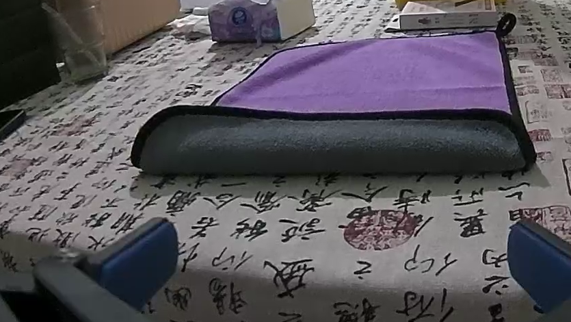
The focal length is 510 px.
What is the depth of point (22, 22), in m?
0.632
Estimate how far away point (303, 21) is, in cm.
76.1
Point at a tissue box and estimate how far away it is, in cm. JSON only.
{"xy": [276, 12], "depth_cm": 69.8}
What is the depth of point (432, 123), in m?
0.341
